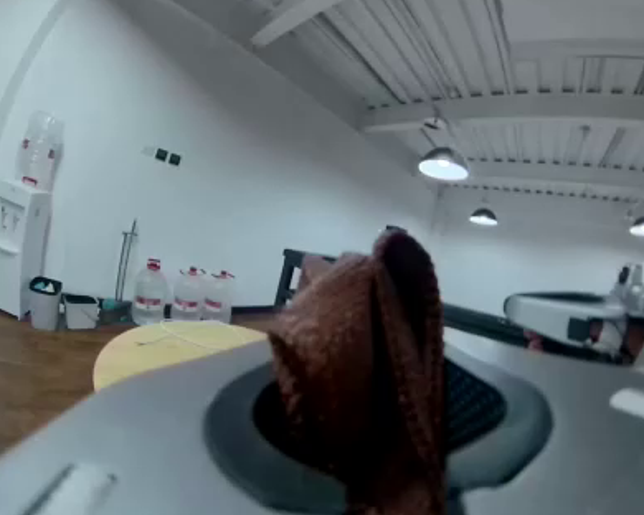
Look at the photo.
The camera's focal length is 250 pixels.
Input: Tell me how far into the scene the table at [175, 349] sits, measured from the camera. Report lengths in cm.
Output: 60.9 centimetres.
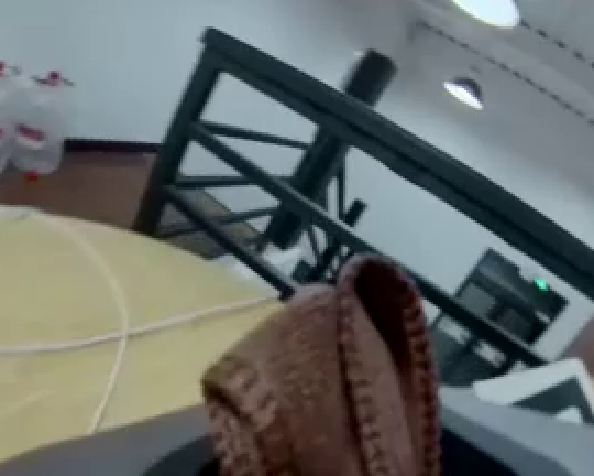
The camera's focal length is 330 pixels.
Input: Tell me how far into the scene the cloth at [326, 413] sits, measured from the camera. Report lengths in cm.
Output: 6.1 centimetres.
